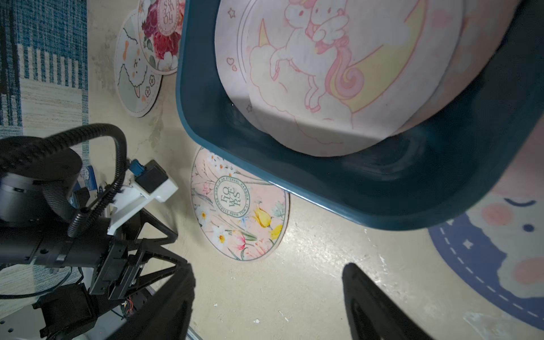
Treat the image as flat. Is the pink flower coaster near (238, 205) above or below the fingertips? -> Above.
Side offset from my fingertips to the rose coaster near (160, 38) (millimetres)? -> 186 mm to the left.
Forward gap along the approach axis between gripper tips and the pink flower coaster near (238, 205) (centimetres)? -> About 15.8 cm.
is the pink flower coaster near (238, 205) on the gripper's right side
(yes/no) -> No.
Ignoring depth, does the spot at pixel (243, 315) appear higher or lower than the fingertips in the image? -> Lower.
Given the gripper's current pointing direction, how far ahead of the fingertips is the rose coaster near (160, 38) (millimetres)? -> About 316 mm.
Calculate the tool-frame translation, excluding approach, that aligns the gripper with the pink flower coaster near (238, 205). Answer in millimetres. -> 45 mm to the left and 77 mm down.
